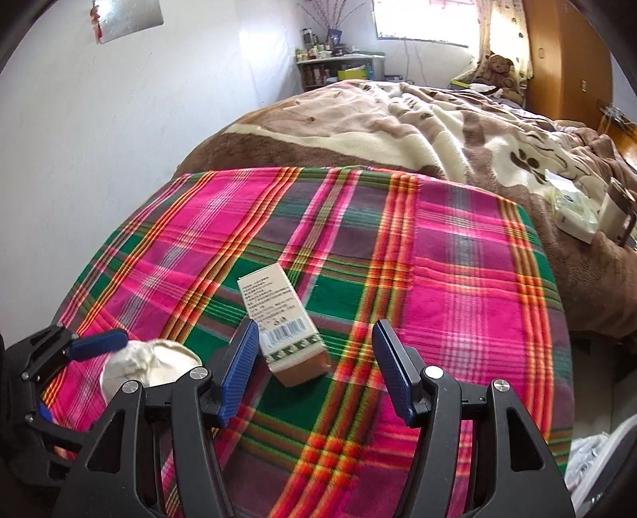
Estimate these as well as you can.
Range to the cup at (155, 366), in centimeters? 11.2 centimeters
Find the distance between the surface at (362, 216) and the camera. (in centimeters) 22.1 centimeters
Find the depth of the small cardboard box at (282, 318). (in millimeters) 130 millimeters
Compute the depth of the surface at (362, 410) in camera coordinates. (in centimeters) 11.7 centimeters
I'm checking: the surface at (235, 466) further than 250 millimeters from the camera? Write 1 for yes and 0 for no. 0
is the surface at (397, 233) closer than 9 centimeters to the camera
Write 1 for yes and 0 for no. 0
